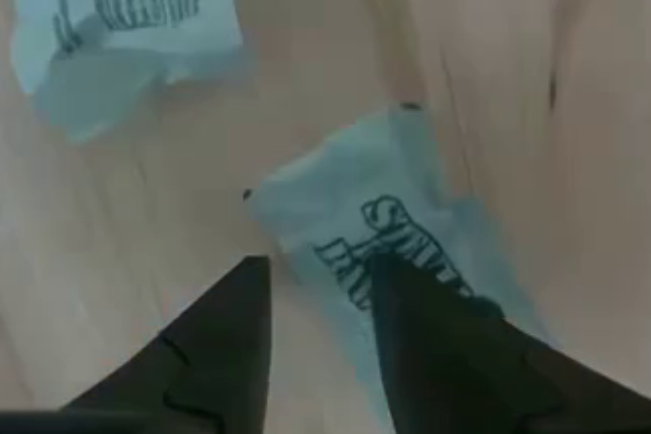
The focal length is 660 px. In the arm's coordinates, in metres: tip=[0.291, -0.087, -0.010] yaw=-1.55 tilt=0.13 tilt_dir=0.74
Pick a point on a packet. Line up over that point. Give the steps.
Packet: pixel (364, 232)
Where the gripper would land: (323, 261)
Gap right in the image ≈ 0.007 m
Gap up in the image ≈ 0.007 m
Image right, in the arm's axes = (cos(yaw), sin(yaw)) = (cos(-1.55), sin(-1.55)) = (0.021, -1.000)
Image up, in the arm's axes = (-sin(yaw), cos(yaw)) = (1.000, 0.021)
Move = gap right × image right + gap up × image up = 0.007 × (0.021, -1.000) + 0.007 × (1.000, 0.021) = (0.007, -0.007) m
Target = tip + move = (0.291, -0.087) + (0.007, -0.007) = (0.298, -0.094) m
Distance to move = √(0.007² + (-0.007)²) = 0.010 m
Lined up to begin with (within 0.02 m)? 0.010 < 0.02, so yes
